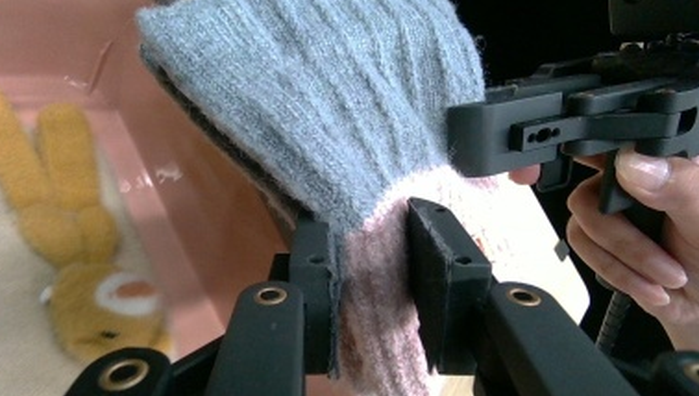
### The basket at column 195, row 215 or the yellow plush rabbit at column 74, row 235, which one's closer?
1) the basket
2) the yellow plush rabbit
2

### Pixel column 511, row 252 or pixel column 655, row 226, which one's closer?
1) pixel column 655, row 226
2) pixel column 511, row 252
2

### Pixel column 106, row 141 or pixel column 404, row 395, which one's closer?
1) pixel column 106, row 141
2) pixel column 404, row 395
2

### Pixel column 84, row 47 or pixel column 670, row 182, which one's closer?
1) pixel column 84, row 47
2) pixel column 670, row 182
2

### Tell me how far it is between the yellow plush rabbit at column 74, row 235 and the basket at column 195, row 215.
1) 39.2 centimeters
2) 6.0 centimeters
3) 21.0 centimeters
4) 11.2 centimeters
2

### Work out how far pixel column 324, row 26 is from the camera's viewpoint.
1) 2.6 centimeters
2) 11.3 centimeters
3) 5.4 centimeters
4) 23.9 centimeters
2

